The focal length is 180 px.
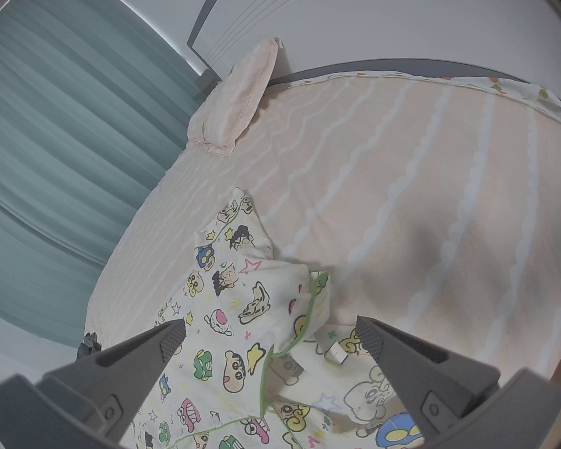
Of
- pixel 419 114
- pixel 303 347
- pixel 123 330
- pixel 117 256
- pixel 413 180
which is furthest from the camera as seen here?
pixel 117 256

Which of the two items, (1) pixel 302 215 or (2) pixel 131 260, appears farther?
(2) pixel 131 260

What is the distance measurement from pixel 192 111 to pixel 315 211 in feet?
4.99

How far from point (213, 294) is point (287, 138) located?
0.33 m

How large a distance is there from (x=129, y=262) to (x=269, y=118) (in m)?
0.77

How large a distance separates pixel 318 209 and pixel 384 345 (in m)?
0.19

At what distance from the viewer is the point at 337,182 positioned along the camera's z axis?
0.24 meters

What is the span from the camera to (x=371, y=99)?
300 mm

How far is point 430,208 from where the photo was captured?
16.4cm

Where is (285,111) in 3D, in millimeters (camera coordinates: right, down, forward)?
(17, -306, 454)

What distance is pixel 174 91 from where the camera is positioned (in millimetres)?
1064

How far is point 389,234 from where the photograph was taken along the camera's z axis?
0.579 feet

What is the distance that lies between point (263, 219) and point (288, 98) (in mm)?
439

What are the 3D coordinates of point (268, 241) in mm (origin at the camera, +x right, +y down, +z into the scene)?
(-16, 23, 247)

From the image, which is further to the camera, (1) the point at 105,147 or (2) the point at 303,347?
(1) the point at 105,147

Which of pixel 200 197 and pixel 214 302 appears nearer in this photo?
pixel 214 302

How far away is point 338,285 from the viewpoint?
0.591 ft

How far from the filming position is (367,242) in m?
0.19

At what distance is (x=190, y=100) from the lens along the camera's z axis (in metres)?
1.18

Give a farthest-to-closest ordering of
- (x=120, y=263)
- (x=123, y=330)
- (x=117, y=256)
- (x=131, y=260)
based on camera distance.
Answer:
1. (x=117, y=256)
2. (x=120, y=263)
3. (x=131, y=260)
4. (x=123, y=330)

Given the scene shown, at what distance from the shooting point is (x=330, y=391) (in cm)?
11.1

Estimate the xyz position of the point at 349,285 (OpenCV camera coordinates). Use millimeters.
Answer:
(71, 61, 175)

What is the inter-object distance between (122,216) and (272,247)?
5.120 feet
